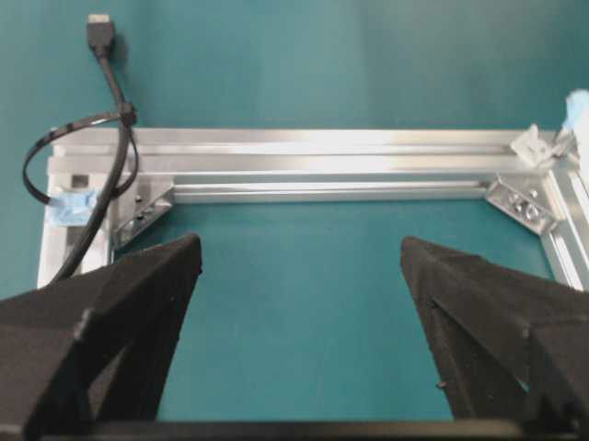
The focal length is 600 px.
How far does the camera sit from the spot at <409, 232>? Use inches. 13.3 inches
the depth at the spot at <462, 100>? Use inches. 15.7 inches
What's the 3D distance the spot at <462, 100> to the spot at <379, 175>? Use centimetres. 11.7 centimetres
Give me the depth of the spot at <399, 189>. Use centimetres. 33.7 centimetres
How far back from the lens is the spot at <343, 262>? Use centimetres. 32.0 centimetres
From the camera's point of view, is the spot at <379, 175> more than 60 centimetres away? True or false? False
